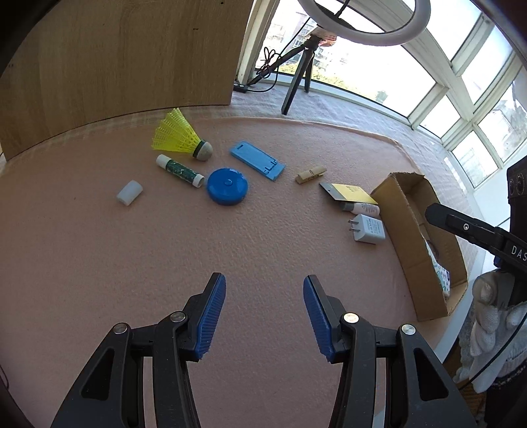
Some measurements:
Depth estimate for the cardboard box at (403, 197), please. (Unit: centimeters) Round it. Approx. 26 centimeters
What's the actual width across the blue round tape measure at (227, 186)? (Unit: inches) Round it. Approx. 2 inches
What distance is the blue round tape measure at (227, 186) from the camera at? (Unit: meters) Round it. Approx. 0.23 meters
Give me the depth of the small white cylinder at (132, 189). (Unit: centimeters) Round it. Approx. 20 centimeters
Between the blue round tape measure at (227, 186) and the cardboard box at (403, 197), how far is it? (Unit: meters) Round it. Approx. 0.26 meters
